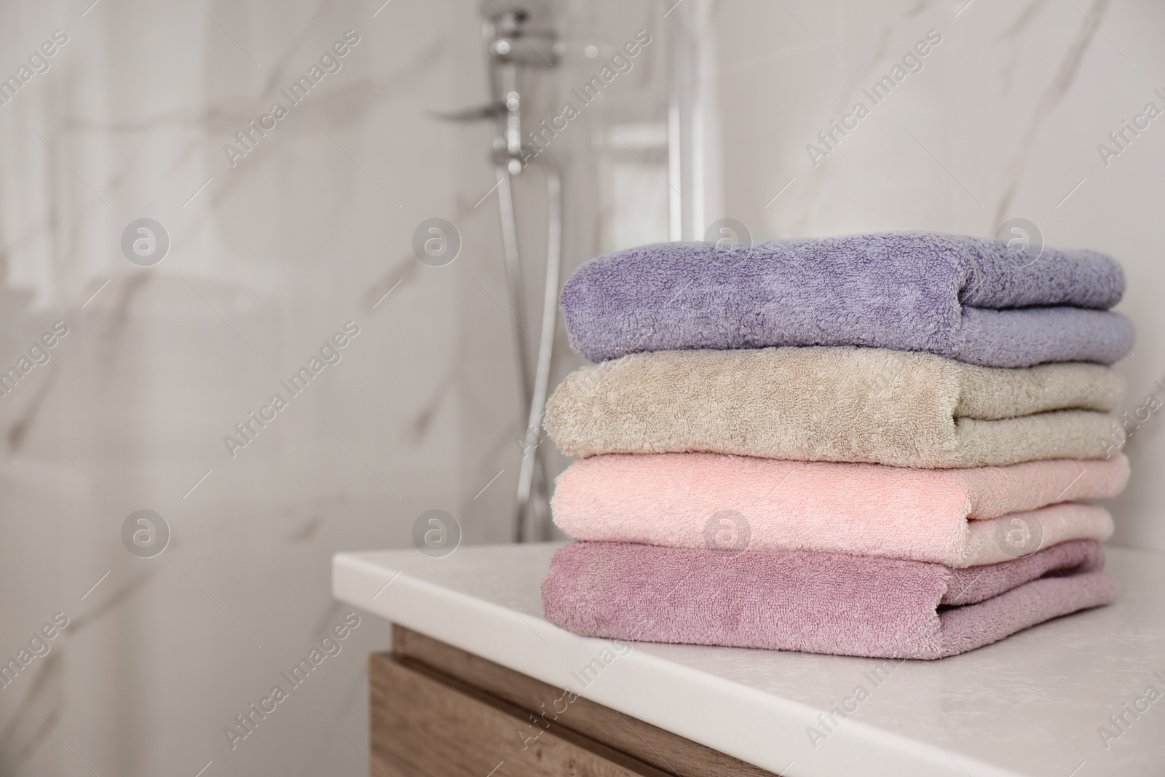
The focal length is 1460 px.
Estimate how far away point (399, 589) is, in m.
1.114
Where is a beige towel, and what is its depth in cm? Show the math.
Position in the image: (834, 408)
Edges: (550, 403), (1118, 403)
Span in pixels = 1118 − 550 = 568 px
Actual span ≈ 35.1 cm
Depth = focal length × actual span ÷ span in pixels = 1460 × 35.1 ÷ 568 = 90.2 cm
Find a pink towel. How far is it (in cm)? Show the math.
Position in the image: (817, 596)
Edges: (542, 596), (1110, 596)
Span in pixels = 1110 − 542 = 568 px
Actual span ≈ 34.5 cm
Depth = focal length × actual span ÷ span in pixels = 1460 × 34.5 ÷ 568 = 88.7 cm
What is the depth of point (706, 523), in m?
0.912
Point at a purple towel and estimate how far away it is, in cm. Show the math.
Position in the image: (855, 298)
Edges: (562, 298), (1116, 298)
Span in pixels = 1116 − 562 = 554 px
Actual span ≈ 34.4 cm
Depth = focal length × actual span ÷ span in pixels = 1460 × 34.4 ÷ 554 = 90.7 cm
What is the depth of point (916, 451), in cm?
85.1
